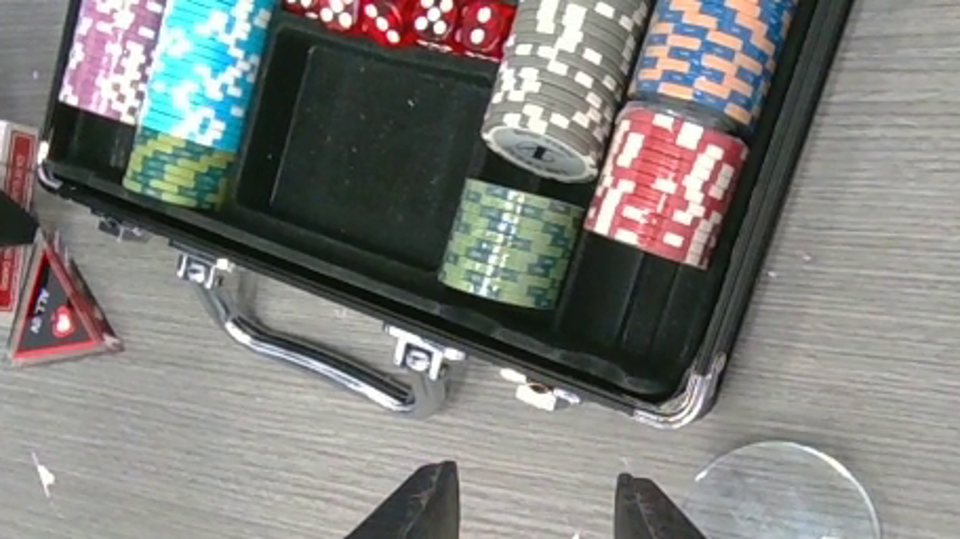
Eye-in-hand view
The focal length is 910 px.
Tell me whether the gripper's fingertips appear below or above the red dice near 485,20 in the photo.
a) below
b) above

a)

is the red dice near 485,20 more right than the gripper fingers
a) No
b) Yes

a)

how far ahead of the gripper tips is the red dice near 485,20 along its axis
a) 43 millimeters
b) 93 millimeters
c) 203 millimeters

c)

